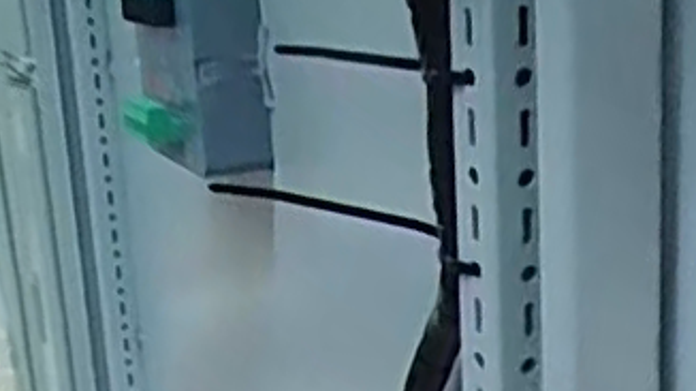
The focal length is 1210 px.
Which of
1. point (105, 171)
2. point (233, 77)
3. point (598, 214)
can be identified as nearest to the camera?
point (598, 214)

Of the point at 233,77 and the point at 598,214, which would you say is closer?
the point at 598,214

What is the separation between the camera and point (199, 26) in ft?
1.63

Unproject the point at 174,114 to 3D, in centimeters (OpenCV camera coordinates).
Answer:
(-7.6, -3.5, 52.5)

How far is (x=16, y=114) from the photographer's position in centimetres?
209.3

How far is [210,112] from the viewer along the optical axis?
50.1cm

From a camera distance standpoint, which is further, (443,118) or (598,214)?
(443,118)

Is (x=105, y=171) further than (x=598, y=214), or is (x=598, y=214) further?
(x=105, y=171)

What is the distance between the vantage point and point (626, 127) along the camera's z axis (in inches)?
10.59

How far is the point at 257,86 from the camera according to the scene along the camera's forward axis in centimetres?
50.3

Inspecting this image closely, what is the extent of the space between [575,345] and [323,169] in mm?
258

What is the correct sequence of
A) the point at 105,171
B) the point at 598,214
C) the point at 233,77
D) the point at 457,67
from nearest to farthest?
the point at 598,214, the point at 457,67, the point at 233,77, the point at 105,171

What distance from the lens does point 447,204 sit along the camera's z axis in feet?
1.06

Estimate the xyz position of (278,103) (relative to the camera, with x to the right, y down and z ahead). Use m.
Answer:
(-0.029, -0.038, 0.507)

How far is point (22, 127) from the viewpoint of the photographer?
211.3 centimetres

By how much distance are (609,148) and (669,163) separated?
1.8 cm

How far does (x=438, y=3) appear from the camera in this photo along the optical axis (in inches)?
12.19

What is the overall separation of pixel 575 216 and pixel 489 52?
0.173 feet

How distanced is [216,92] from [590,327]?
0.26 metres

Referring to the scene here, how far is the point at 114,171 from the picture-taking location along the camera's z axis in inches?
30.09

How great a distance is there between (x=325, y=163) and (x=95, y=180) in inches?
11.18

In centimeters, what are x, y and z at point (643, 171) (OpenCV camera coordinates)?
(6.6, -0.5, 27.3)

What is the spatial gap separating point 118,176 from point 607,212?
53.8cm
